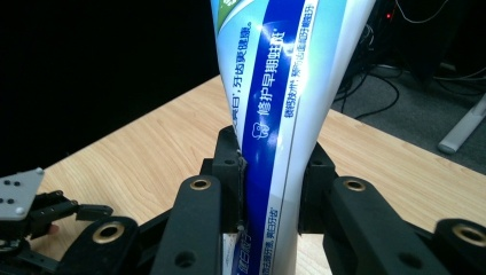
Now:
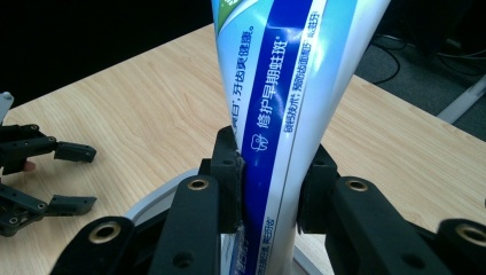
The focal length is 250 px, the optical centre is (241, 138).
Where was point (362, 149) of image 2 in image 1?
hidden
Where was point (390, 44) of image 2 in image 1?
[386, 72]
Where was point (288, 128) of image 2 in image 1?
moved
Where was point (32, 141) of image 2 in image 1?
[57, 206]
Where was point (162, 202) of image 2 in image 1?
hidden
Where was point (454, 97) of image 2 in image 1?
[458, 119]
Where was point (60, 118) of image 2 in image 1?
[79, 179]
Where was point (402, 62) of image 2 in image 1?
[401, 89]
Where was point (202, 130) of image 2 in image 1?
hidden
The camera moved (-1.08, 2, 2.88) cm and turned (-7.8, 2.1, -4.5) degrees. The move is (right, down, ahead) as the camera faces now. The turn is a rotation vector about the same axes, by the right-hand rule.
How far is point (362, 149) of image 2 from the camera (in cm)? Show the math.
Same point in image 1: hidden, so can't triangulate
Depth by eye ≈ 31.6 cm
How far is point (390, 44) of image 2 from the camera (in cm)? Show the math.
Same point in image 1: (386, 72)
Lens distortion: small
Corrected for the turn = (386, 72) rotated by (7.8, -2.1, 4.5) degrees = (386, 48)
Parallax in x = 386 − 390 = -4 px, too small to triangulate
Depth by eye ≈ 166.9 cm
